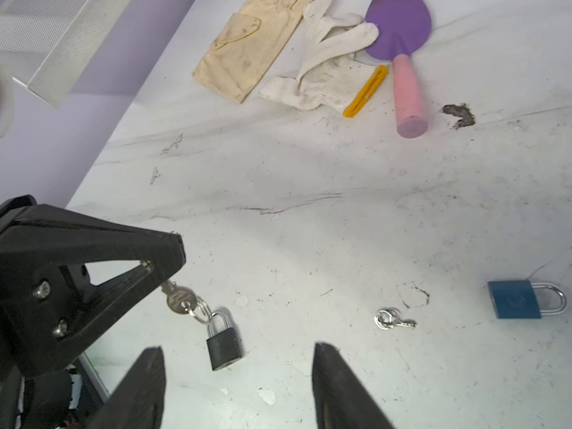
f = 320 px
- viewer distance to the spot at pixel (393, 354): 28.8 cm
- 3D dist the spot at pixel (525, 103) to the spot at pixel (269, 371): 32.6 cm
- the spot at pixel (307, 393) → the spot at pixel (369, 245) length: 13.5 cm
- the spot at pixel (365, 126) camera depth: 36.2 cm
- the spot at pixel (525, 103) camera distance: 31.4 cm
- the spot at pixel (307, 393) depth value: 30.0 cm
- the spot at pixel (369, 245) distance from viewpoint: 32.2 cm
